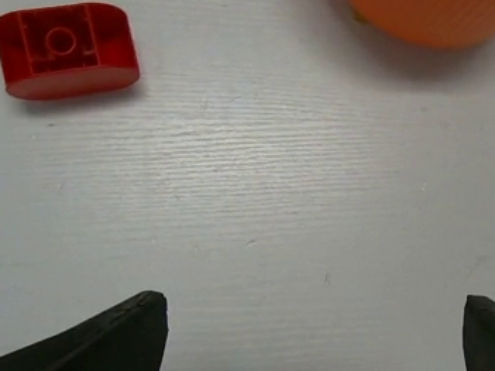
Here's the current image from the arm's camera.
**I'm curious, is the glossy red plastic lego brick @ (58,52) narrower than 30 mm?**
no

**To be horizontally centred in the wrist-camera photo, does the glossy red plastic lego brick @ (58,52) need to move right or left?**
right

